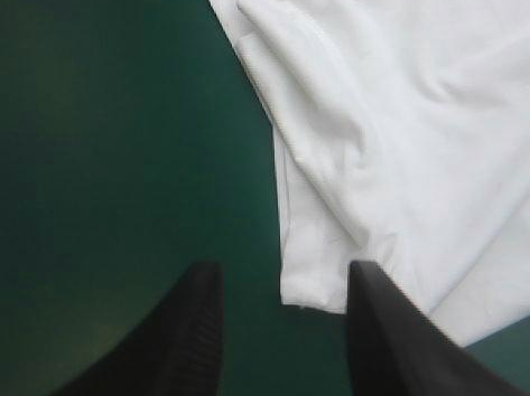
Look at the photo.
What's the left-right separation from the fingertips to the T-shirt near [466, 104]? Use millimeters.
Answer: right by 114
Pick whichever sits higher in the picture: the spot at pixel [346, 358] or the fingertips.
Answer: the fingertips
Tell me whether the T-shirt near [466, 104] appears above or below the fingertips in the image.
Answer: above
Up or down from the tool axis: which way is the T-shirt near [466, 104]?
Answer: down
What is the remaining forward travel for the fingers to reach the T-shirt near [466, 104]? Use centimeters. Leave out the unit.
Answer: 22.9
